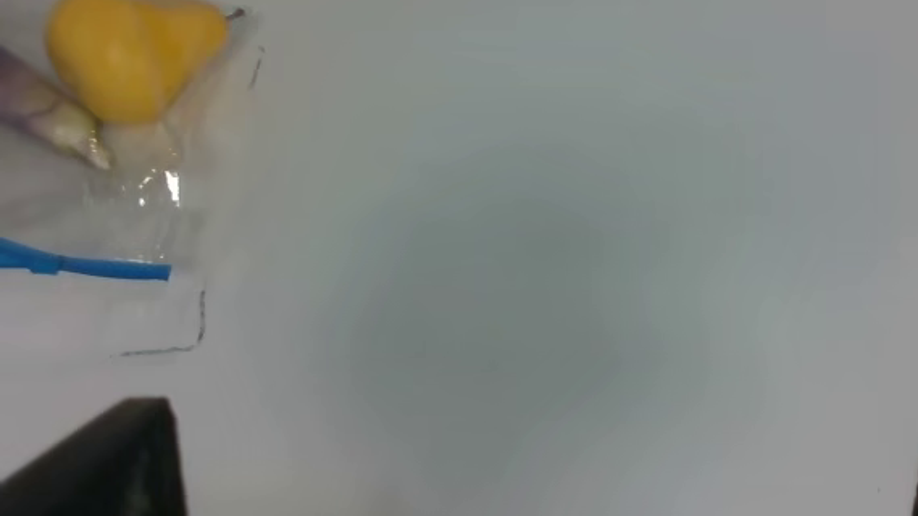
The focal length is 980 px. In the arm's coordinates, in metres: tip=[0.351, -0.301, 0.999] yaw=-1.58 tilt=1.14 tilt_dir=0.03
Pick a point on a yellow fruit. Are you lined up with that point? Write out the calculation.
Yellow fruit: pixel (126, 45)
Where the gripper would land if lowered vertically: below the picture
Error right in the picture ≈ -0.203 m
Error up in the picture ≈ 0.343 m
Picture right, in the arm's axes = (cos(yaw), sin(yaw)) = (cos(-1.58), sin(-1.58)) = (-0.009, -1.000)
Picture up, in the arm's axes = (-sin(yaw), cos(yaw)) = (1.000, -0.009)
Move = error right * picture right + error up * picture up = -0.203 * (-0.009, -1.000) + 0.343 * (1.000, -0.009) = (0.345, 0.200) m
Goal = tip + move = (0.351, -0.301) + (0.345, 0.200) = (0.696, -0.101) m
Distance to move = sqrt(0.345^2 + 0.200^2) = 0.399 m
Lined up (within 0.02 m)? 0.399 >= 0.02, so no
